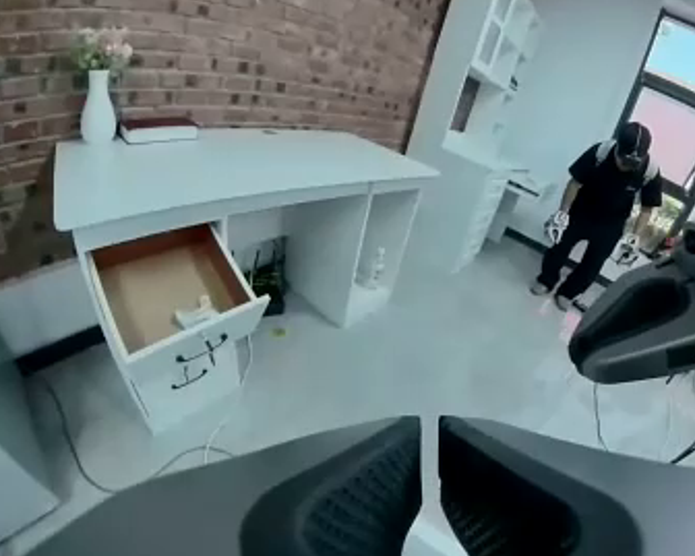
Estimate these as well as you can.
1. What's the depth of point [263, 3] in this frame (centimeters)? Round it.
103 centimeters.
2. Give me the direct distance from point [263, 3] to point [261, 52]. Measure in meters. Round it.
0.20 meters.
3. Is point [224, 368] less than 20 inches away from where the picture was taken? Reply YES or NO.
NO.
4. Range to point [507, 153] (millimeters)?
2898 millimeters.
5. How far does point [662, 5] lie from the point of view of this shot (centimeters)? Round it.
139 centimeters.
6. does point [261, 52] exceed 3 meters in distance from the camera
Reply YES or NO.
NO.
